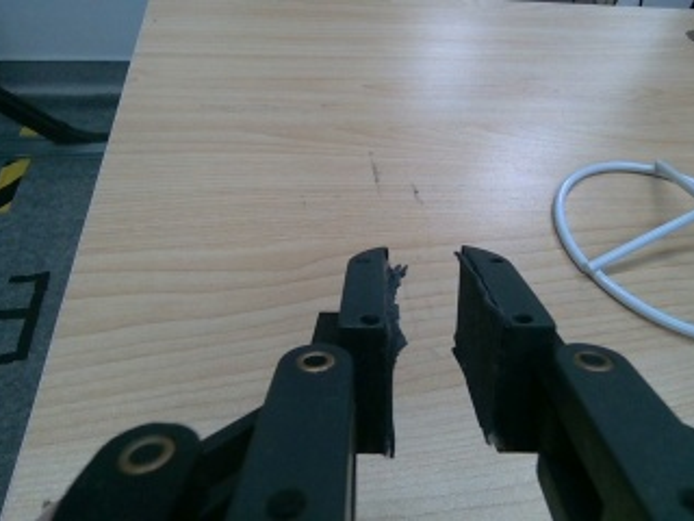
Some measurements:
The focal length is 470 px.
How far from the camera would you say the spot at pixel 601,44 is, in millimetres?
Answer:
426 mm.
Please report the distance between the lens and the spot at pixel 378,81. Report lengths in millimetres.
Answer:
341 mm.
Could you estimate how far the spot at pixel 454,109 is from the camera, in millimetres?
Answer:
324 mm.
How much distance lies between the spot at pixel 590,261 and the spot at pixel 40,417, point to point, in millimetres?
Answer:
239 mm.
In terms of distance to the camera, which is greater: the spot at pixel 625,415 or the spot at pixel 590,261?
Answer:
The spot at pixel 590,261.
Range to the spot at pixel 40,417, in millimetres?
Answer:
166 mm.
